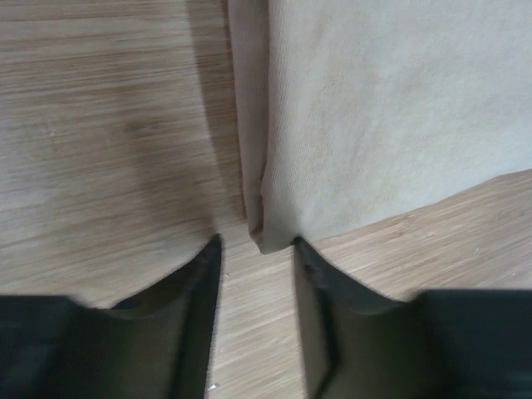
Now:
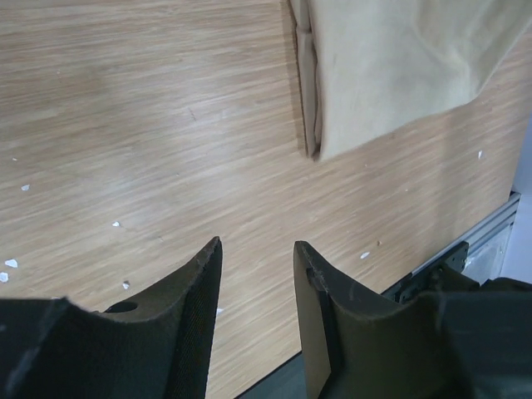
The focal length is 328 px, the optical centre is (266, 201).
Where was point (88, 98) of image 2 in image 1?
[101, 174]
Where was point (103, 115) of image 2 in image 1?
[124, 198]
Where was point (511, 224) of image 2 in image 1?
out of view
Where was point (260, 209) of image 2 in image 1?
hidden
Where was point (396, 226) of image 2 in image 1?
hidden
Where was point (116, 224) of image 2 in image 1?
hidden
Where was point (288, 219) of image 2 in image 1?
hidden
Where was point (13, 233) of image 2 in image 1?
out of view
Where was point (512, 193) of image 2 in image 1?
out of view
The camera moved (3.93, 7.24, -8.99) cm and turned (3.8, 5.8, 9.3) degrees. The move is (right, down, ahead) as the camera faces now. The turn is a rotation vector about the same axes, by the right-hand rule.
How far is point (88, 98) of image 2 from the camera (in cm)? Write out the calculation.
In image 1: (101, 174)
Lens distortion: small
With the camera's turn undone = (101, 174) rotated by (-3.8, -5.8, -9.3) degrees = (57, 226)
Shift in y = 226 - 98 = 128 px
Pixels from centre = 226 - 201 = 25 px
Depth = (focal length * move down - pixels from centre * move ahead) / shift = (328 * 7.24 - 25 * (-8.99)) / 128 = (2374.72 - (-224.75)) / 128 = 2599.47 / 128 = 20.3 cm
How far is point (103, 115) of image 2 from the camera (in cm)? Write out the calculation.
In image 1: (124, 198)
Lens distortion: small
With the camera's turn undone = (124, 198) rotated by (-3.8, -5.8, -9.3) degrees = (85, 247)
Shift in y = 247 - 115 = 132 px
Pixels from centre = 247 - 201 = 46 px
Depth = (focal length * move down - pixels from centre * move ahead) / shift = (328 * 7.24 - 46 * (-8.99)) / 132 = (2374.72 - (-413.54)) / 132 = 2788.26 / 132 = 21.1 cm
